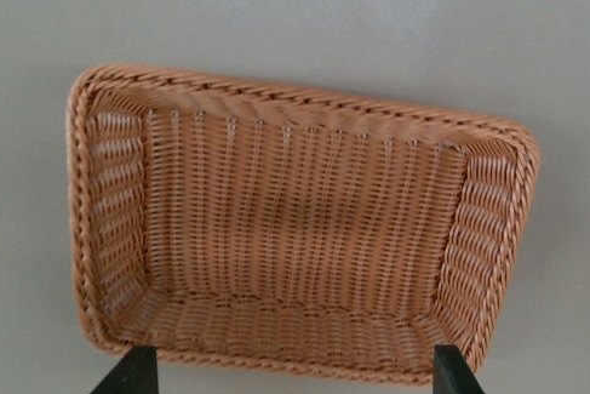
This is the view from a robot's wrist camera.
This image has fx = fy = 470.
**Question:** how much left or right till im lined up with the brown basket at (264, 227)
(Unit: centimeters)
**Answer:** Roughly 4.5 centimeters left.

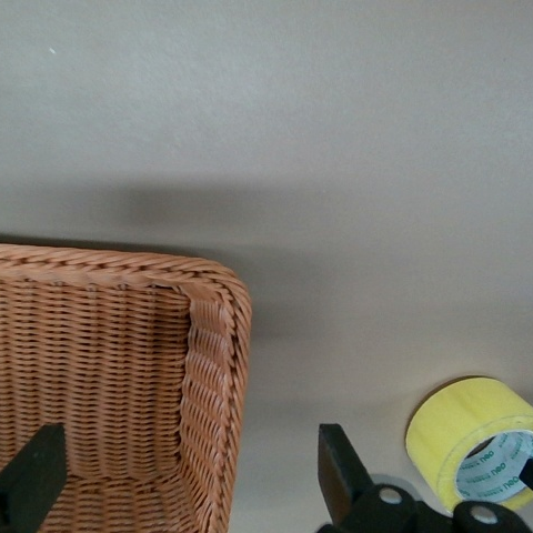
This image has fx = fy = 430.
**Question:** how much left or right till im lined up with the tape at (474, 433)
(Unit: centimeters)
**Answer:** Roughly 20.8 centimeters right.

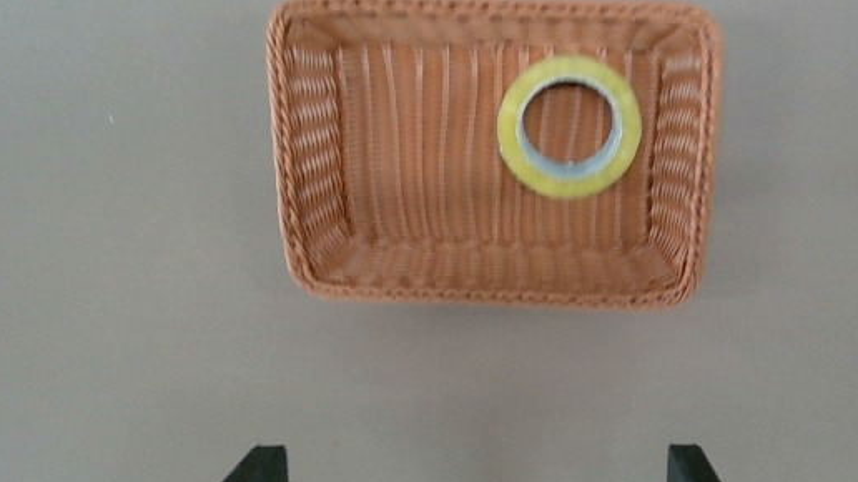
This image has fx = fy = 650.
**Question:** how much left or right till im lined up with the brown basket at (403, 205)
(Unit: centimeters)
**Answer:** Roughly 9.5 centimeters left.

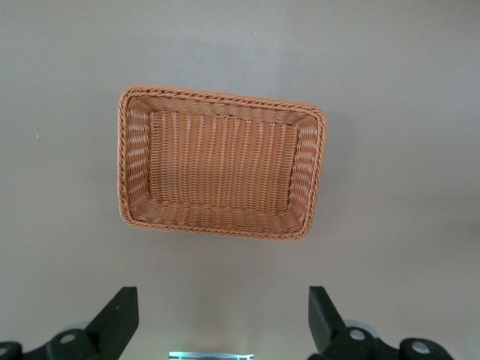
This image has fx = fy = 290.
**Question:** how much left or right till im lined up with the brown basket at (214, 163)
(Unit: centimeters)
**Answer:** Roughly 4.3 centimeters left.

